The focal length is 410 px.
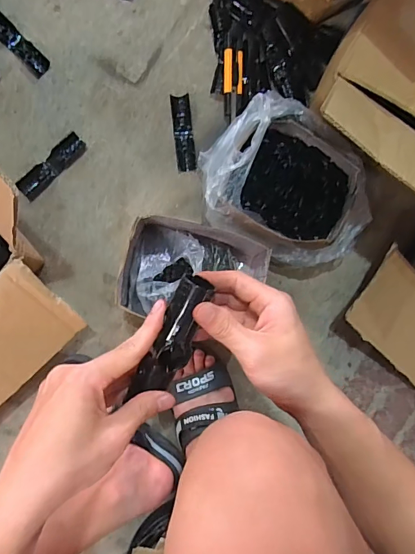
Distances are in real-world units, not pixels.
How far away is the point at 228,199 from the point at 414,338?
38.3cm

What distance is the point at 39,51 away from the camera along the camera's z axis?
68.2 centimetres

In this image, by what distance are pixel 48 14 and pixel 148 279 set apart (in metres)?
0.498

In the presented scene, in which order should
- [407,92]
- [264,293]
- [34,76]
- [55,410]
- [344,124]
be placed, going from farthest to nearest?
[34,76], [407,92], [344,124], [264,293], [55,410]

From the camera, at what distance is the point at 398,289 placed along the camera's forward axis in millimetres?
644

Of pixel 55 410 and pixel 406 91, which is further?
pixel 406 91

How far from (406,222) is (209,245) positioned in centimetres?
34.9

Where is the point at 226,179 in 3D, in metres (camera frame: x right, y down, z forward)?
(0.027, -0.139, 0.587)

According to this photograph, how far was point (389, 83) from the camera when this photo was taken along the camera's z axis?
0.584 meters

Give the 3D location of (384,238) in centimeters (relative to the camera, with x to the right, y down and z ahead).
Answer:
(31.3, -6.7, 72.7)

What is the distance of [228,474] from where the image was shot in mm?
240

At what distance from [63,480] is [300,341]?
0.656 ft

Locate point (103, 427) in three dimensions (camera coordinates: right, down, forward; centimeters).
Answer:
(-7.7, 11.1, 30.2)

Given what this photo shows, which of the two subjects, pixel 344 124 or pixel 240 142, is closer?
pixel 344 124

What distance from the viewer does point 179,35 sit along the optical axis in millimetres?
709

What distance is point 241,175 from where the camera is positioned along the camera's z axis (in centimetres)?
57.6

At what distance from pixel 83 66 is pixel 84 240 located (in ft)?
0.973

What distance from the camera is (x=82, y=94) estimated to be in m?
0.688

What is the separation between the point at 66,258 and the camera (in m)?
0.672

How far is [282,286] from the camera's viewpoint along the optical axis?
69.0 cm

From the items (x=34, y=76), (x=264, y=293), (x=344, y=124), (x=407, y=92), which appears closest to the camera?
(x=264, y=293)

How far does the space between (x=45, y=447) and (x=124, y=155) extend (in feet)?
1.708

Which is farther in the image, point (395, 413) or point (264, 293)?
point (395, 413)
